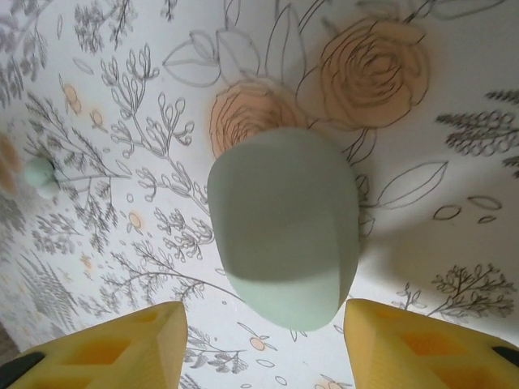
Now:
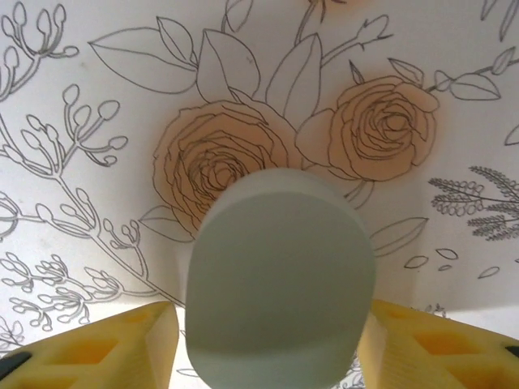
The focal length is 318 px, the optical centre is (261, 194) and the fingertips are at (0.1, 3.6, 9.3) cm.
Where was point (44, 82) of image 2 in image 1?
[149, 95]
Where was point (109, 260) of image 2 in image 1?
[203, 212]
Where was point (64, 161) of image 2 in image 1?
[167, 145]
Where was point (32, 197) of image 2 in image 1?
[159, 171]
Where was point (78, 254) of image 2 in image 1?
[187, 209]
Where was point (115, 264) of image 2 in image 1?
[206, 215]
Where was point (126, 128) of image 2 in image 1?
[191, 116]
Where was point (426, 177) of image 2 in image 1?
[431, 115]
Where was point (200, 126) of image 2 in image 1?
[230, 105]
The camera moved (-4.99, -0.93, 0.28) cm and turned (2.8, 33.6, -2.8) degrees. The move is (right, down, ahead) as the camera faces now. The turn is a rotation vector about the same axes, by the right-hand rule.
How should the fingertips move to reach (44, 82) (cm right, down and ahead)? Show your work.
Same point in image 1: (149, 95)
Lens distortion: small
Corrected for the turn = (149, 95) rotated by (-2.8, -33.6, 2.8) degrees = (-145, 49)
Shift in x = -145 - 44 = -189 px
Pixels from centre = -145 - 261 = -406 px
Depth = (focal length * move right - pixels from centre * move ahead) / shift = (318 * (-4.99) - (-406) * 0.28) / (-189) = (-1586.82 - (-113.68)) / (-189) = -1473.14 / (-189) = 7.8 cm
Right of the camera = (x - centre x) * depth / focal length = (44 - 261) * 7.8 / 318 = -5.3 cm
Down from the camera = (y - centre y) * depth / focal length = (82 - 194) * 7.8 / 318 = -2.7 cm
Offset = (right, down, depth) - fingertips = (-5.3, -2.7, 7.8) - (0.1, 3.6, 9.3) = (-5.4, -6.3, -1.5) cm
Would the fingertips close on that exact spot? no
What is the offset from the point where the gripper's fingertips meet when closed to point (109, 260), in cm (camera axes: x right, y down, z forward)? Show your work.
Same point in image 1: (203, 212)
Lens distortion: small
Corrected for the turn = (203, 212) rotated by (-2.8, -33.6, 2.8) degrees = (-48, 228)
Shift in x = -48 - 109 = -157 px
Pixels from centre = -48 - 261 = -309 px
Depth = (focal length * move right - pixels from centre * move ahead) / shift = (318 * (-4.99) - (-309) * 0.28) / (-157) = (-1586.82 - (-86.52)) / (-157) = -1500.3 / (-157) = 9.6 cm
Right of the camera = (x - centre x) * depth / focal length = (109 - 261) * 9.6 / 318 = -4.6 cm
Down from the camera = (y - centre y) * depth / focal length = (260 - 194) * 9.6 / 318 = 2.0 cm
Offset = (right, down, depth) - fingertips = (-4.6, 2.0, 9.6) - (0.1, 3.6, 9.3) = (-4.7, -1.6, 0.3) cm
Would the fingertips close on that exact spot? maybe
